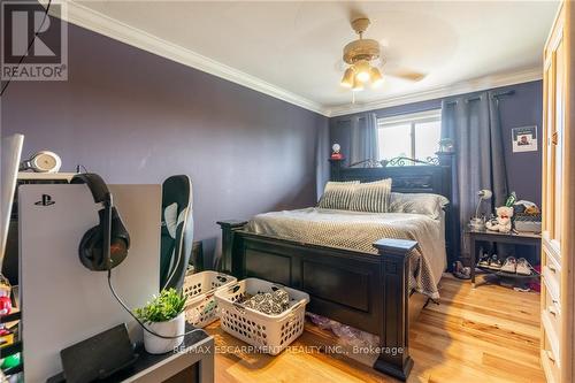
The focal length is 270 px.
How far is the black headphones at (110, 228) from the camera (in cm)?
54.8
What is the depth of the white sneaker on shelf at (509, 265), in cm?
269.5
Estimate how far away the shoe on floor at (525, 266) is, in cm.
264.0
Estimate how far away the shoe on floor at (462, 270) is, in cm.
305.3
